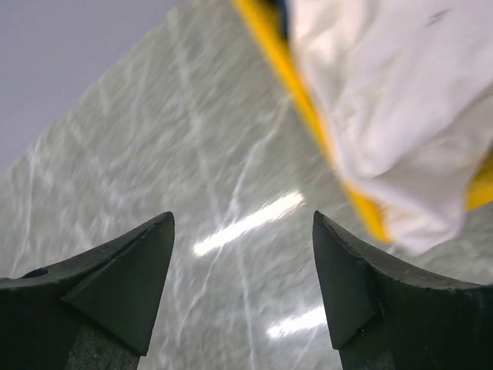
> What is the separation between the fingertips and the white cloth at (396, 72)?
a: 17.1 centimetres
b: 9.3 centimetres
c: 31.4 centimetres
a
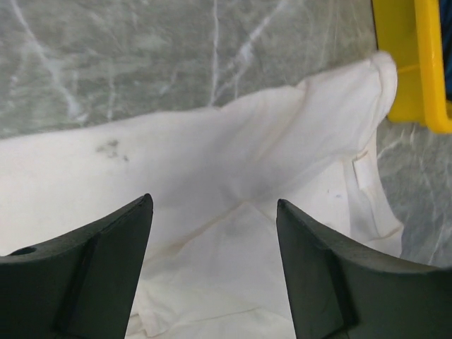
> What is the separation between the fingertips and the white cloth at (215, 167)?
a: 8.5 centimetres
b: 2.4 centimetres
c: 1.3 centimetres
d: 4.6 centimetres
a
